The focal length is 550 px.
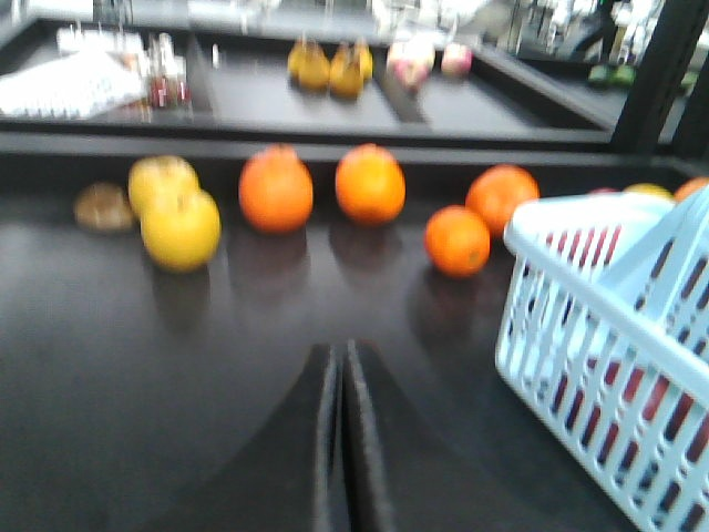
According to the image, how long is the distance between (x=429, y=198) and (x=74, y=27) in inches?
39.19

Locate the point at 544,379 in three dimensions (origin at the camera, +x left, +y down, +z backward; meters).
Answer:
(-0.164, 0.111, -0.450)

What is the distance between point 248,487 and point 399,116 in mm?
1144

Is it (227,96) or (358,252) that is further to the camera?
(227,96)

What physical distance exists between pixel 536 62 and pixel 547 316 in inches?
52.54

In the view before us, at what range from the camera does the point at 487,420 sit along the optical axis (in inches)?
18.18

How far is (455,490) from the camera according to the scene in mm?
67

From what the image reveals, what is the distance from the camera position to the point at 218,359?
1.591 ft

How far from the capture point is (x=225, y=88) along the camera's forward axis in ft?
3.94

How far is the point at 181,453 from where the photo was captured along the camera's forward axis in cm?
39.5

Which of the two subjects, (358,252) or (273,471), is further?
(358,252)

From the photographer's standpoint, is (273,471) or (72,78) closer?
(273,471)

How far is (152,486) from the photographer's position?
370 millimetres

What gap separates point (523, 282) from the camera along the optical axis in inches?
18.03

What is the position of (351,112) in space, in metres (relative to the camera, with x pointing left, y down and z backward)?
(-0.017, -0.278, -1.161)

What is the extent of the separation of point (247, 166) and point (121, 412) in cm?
39.0

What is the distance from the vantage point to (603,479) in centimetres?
40.3

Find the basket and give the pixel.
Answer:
(577,333)
